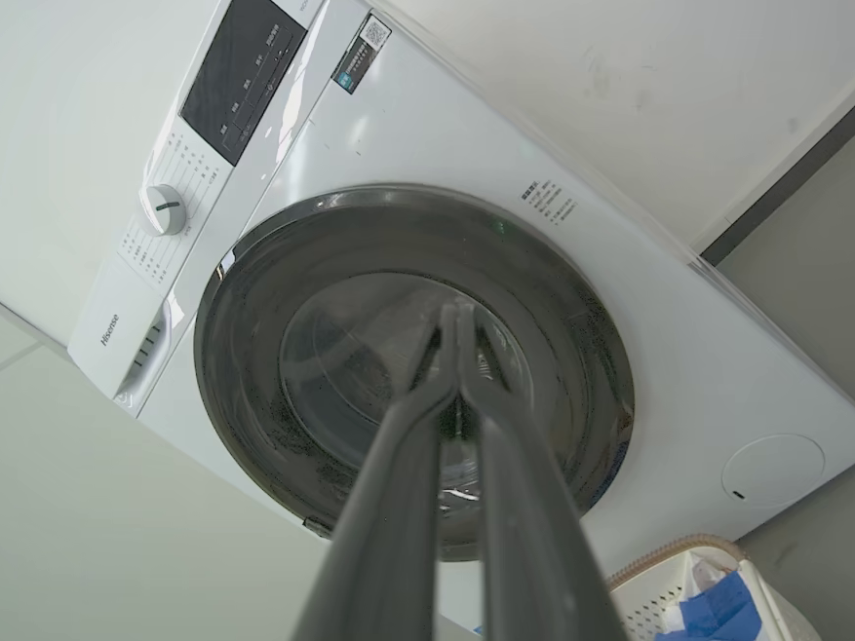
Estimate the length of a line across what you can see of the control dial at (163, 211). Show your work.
Physical span ≈ 5.4 cm
Opposite edges: (161, 185), (165, 235)
Span in the image = √((165 - 161)² + (235 - 185)²) = 50 px
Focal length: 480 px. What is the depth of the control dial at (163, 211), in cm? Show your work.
Depth = focal length × physical span / span in the image = 480 × 5.4 / 50 = 51.8 cm
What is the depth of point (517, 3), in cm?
91.6
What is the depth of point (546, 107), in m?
0.983
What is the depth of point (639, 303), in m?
0.479
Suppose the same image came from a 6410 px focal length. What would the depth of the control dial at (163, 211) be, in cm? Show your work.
Depth = focal length × physical span / span in the image = 6410 × 5.4 / 50 = 692.3 cm
